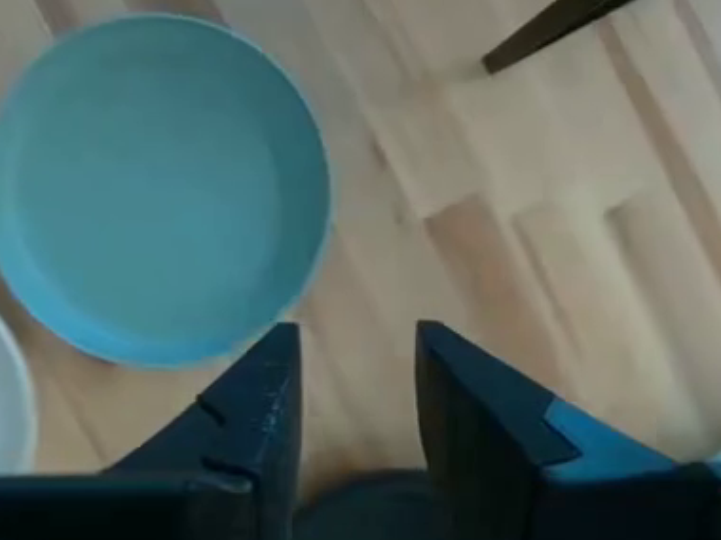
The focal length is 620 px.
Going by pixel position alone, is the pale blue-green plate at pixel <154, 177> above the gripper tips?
Yes.
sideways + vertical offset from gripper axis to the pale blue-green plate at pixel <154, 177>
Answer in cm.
The gripper should go 9.3 cm left and 3.0 cm down.
